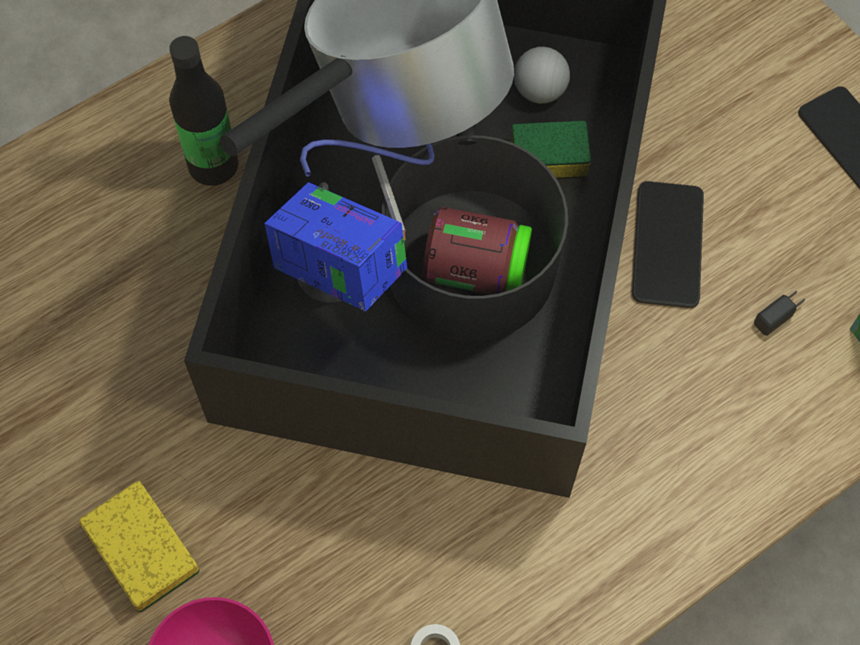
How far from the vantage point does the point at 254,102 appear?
1.72m

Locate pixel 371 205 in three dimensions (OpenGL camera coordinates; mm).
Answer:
(-68, 137, -1661)

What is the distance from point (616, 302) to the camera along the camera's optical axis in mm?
1614

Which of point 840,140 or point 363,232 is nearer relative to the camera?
point 363,232

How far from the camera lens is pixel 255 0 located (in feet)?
8.39

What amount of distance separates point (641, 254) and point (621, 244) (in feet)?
0.60

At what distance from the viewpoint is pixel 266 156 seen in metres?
1.52

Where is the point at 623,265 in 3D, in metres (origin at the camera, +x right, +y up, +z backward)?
(0.222, 0.065, -1.633)

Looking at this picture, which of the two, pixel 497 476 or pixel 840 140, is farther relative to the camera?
pixel 840 140

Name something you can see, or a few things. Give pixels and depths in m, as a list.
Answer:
- sponge (556, 145): 1.656 m
- phone (668, 244): 1.636 m

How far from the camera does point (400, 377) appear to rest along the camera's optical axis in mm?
1570

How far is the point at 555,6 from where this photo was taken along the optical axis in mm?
1717

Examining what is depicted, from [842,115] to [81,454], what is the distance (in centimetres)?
97.1

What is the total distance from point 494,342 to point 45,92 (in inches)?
48.26

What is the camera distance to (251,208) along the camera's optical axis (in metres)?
1.50

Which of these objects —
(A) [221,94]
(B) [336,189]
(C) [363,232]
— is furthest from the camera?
(B) [336,189]

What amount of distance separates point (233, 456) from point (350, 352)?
17.3 cm

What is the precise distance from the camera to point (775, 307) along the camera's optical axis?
1.58 meters
